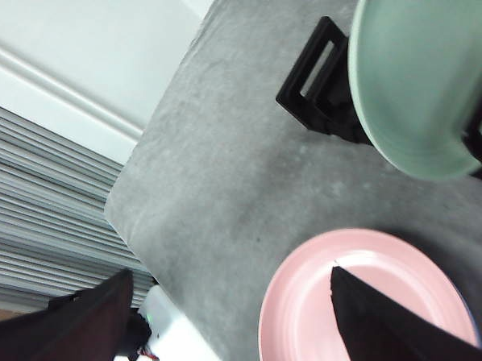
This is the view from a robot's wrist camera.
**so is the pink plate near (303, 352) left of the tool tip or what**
Nope.

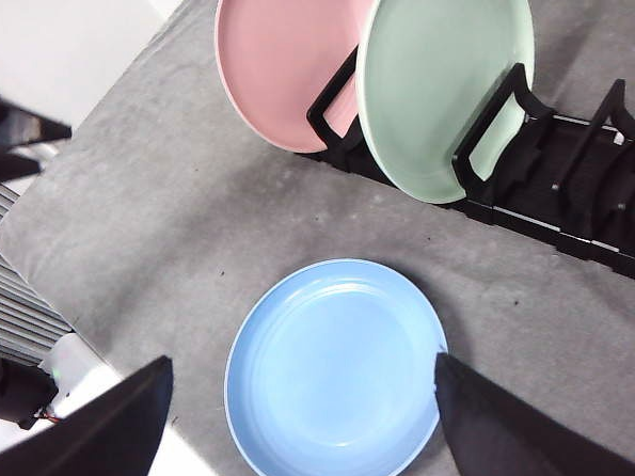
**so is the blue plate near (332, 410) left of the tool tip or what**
Nope.

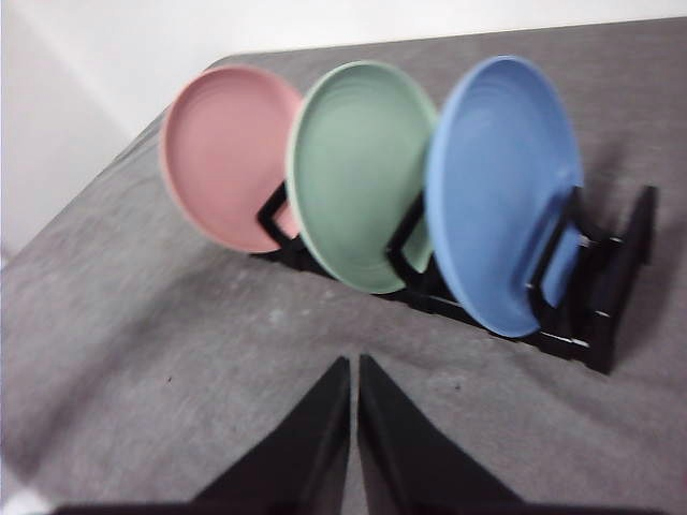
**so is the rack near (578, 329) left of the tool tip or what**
Nope.

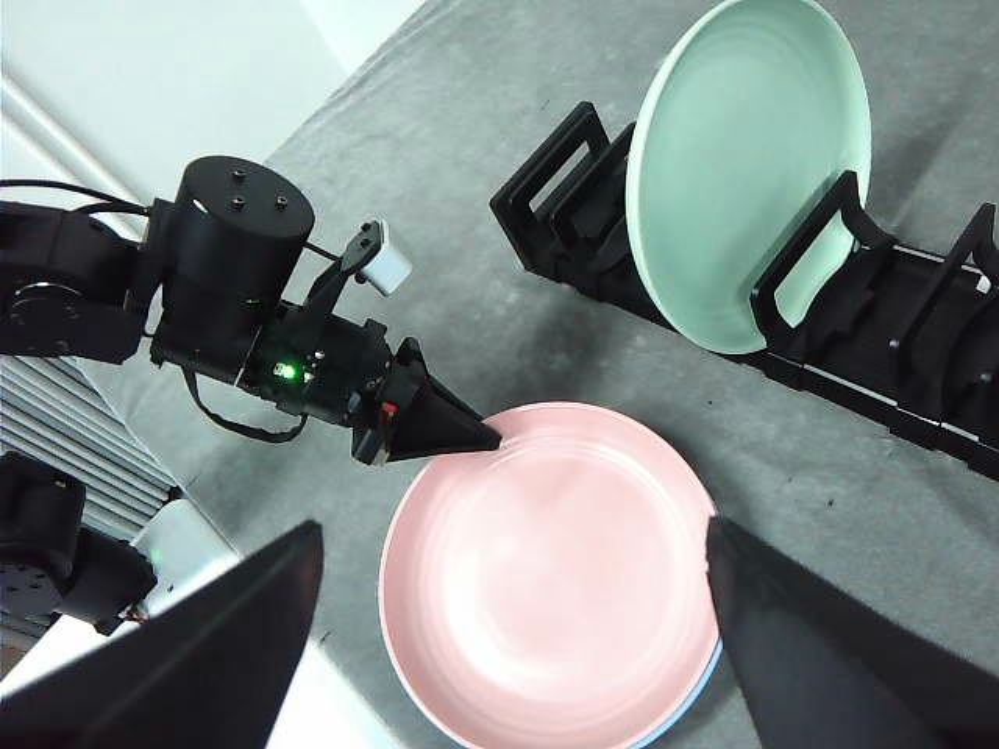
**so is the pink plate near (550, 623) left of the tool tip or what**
Nope.

